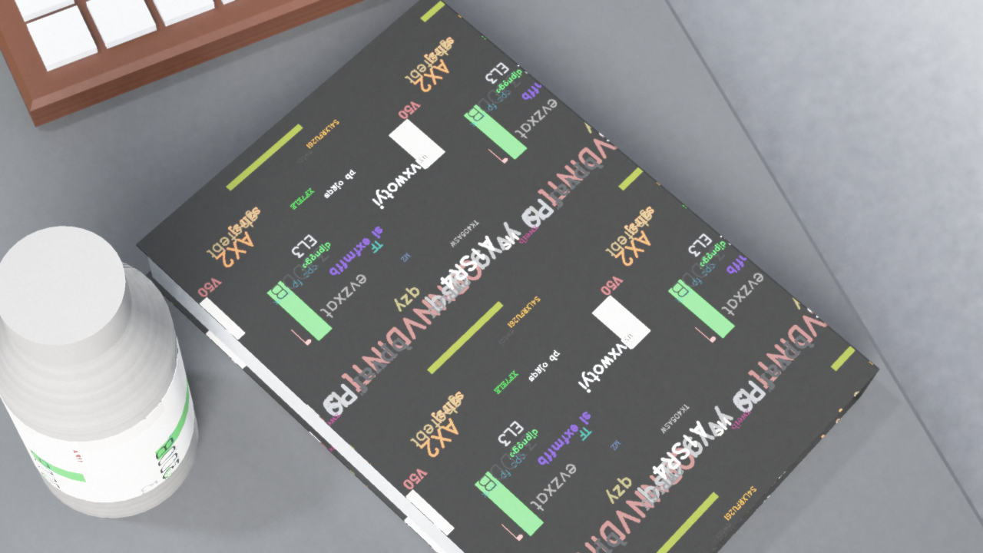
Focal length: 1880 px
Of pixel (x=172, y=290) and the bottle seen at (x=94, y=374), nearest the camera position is the bottle seen at (x=94, y=374).
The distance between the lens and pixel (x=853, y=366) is 531mm.
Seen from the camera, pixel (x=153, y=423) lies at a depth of 476mm.
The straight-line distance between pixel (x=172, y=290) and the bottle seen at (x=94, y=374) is 103mm.
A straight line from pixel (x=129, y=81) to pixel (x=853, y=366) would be 232mm long.
